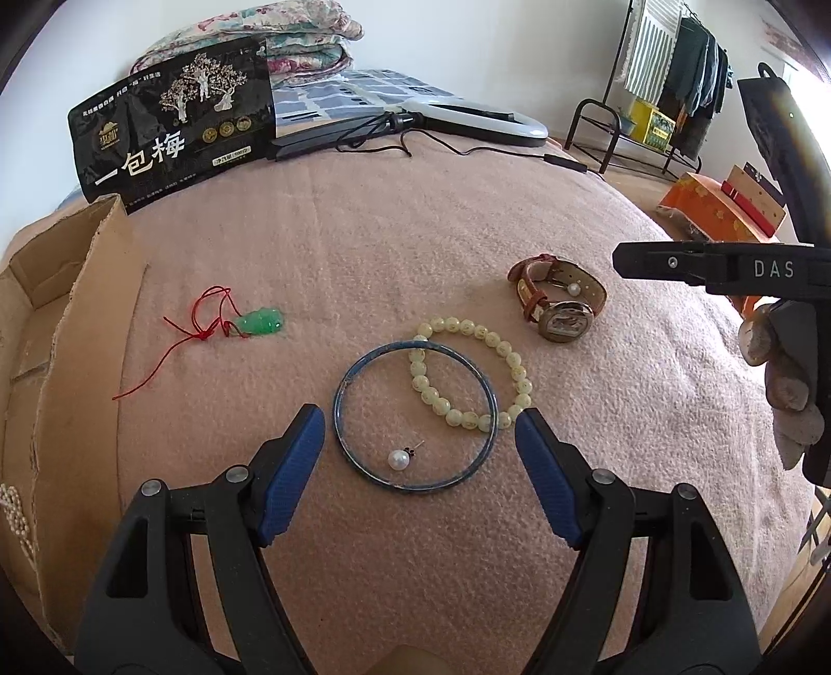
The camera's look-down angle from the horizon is 52 deg.
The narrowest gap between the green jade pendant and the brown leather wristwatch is 13.2 centimetres.
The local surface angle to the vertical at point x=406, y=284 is 90 deg.
